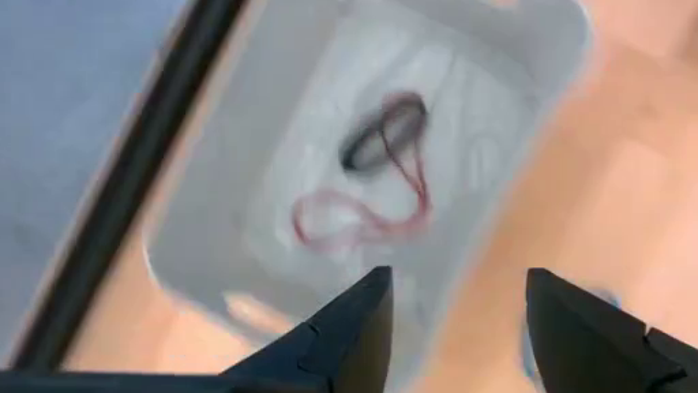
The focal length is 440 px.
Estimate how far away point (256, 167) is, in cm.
26.1
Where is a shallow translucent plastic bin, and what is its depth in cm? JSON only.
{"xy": [368, 29], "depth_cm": 26.1}
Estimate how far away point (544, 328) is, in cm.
9.4
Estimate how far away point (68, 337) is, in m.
0.283
